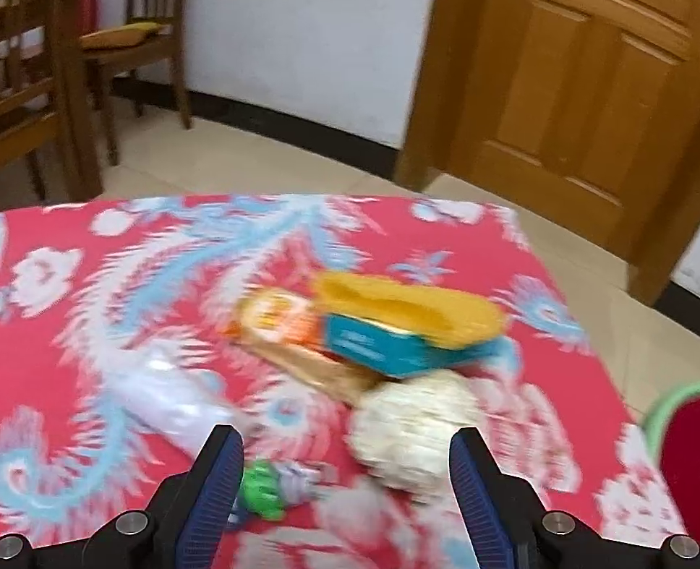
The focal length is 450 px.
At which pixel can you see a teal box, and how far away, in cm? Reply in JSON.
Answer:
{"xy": [397, 350], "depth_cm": 19.0}

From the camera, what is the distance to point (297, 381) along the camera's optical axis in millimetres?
241

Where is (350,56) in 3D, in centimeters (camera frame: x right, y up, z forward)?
(0.1, 77.1, 136.6)

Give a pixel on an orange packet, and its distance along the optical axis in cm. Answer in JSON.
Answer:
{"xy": [281, 321], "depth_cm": 24.2}

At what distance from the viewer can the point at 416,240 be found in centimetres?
35.6

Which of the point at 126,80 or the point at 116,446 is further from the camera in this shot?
the point at 126,80

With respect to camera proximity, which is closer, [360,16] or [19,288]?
[19,288]

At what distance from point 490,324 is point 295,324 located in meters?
0.105

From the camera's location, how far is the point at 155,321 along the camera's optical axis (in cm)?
25.9

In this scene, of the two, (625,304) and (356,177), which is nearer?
(625,304)

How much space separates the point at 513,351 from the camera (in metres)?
0.278

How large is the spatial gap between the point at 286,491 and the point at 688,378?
1360mm

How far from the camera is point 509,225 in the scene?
0.397 metres

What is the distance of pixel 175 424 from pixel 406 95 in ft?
4.523

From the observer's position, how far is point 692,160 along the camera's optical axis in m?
1.043

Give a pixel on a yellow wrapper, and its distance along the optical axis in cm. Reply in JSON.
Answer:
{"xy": [411, 310], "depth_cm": 18.6}

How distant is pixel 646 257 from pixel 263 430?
1.450 meters

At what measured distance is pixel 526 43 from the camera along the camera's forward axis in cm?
122.9

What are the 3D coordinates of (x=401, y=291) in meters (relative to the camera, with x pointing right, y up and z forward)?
(0.022, -0.003, 0.189)

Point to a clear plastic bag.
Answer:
[173,397]

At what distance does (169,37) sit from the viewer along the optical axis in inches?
56.22
